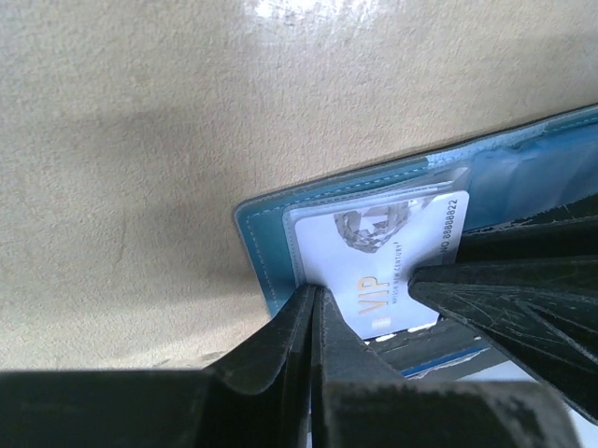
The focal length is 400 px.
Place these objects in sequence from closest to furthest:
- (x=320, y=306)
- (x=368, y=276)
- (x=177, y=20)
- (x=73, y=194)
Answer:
1. (x=177, y=20)
2. (x=73, y=194)
3. (x=320, y=306)
4. (x=368, y=276)

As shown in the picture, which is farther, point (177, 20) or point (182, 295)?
point (182, 295)

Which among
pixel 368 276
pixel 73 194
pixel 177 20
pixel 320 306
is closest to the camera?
pixel 177 20

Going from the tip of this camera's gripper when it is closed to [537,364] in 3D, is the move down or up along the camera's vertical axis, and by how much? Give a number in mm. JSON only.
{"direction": "down", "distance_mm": 22}

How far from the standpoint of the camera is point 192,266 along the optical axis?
126mm

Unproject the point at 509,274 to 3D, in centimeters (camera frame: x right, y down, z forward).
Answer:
(6.4, 1.6, 11.6)

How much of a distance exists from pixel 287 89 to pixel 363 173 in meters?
0.036

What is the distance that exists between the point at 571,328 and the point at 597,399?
1.14 inches

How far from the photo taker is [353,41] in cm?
8.7

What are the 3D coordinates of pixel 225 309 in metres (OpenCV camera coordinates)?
(-0.026, 0.031, 0.149)

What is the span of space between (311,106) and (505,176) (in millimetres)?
75

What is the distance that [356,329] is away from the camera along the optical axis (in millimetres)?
166

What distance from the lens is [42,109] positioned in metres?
0.080

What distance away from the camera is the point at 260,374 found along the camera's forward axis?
7.2cm

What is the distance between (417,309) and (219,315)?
0.260 feet

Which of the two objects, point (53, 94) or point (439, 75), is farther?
point (439, 75)

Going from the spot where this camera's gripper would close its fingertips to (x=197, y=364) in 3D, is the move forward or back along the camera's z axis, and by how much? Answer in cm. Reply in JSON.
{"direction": "forward", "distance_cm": 2.5}

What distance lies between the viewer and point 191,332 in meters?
0.153

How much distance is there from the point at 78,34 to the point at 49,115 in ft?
0.058

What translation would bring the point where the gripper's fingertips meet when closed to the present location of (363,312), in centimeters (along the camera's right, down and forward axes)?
(2.0, 1.0, 1.0)

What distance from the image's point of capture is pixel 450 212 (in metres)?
0.125

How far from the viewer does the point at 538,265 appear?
112mm

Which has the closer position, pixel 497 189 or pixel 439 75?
pixel 439 75

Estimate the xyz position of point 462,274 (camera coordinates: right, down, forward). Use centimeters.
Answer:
(5.4, 1.7, 12.7)

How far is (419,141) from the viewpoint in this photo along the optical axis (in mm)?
115

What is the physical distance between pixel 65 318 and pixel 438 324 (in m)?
0.176

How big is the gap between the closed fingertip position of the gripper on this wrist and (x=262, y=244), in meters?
0.035
